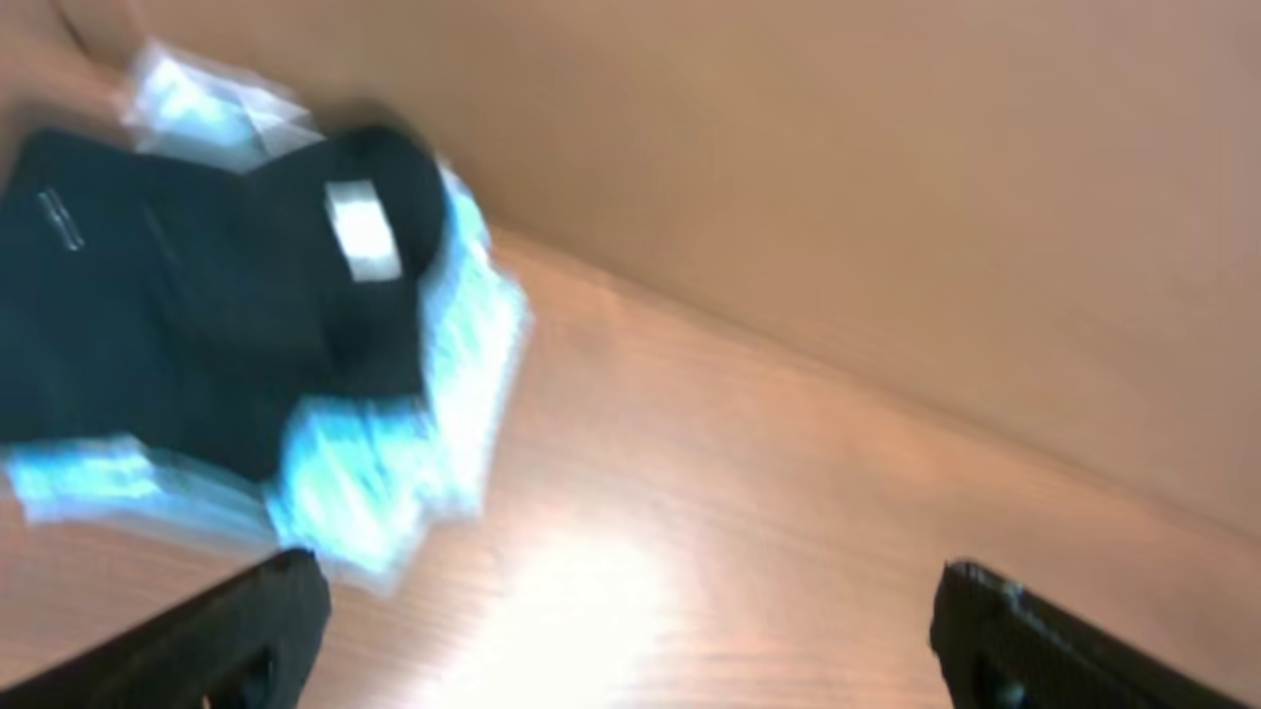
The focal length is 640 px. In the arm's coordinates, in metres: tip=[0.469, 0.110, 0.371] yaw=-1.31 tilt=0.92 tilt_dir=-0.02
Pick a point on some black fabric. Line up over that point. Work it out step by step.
Black fabric: pixel (190, 314)
Going straight down, the gripper lands at: (432, 622)
Offset right in the image ≈ -0.144 m
Offset up in the image ≈ 0.136 m
Image right, in the arm's axes = (cos(yaw), sin(yaw)) = (cos(-1.31), sin(-1.31)) = (0.258, -0.966)
Image up, in the arm's axes = (-sin(yaw), cos(yaw)) = (0.966, 0.258)
Move = offset right × image right + offset up × image up = -0.144 × (0.258, -0.966) + 0.136 × (0.966, 0.258) = (0.094, 0.174) m
Goal = tip + move = (0.469, 0.110) + (0.094, 0.174) = (0.563, 0.284) m
Length of the move = √(0.094² + 0.174²) = 0.198 m
Lined up to begin with (within 0.02 m)? 0.198 ≥ 0.02, so no
